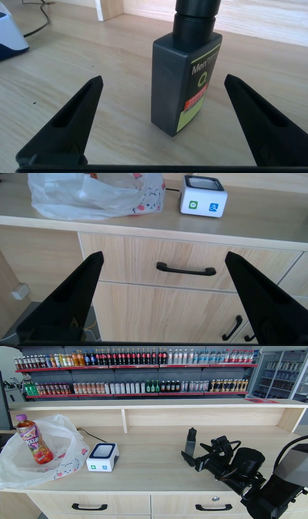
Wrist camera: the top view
how far between the grey bottle seen at 185,82 and the point at 62,69
(in cm)
Answer:
22.6 cm
How far does the camera sit from the point at 241,137? (in cm)
Answer:
16.6 cm
Give the depth of the grey bottle seen at 185,82 relative to the camera. (in cm)
Answer:
11.8 cm
How distant is the point at 120,154 from the point at 74,32? (in cm)
Answer:
34.5 cm
Is it the case that the point at 24,85 is closer to the camera than the point at 120,154? Reply YES or NO.
Answer:
NO
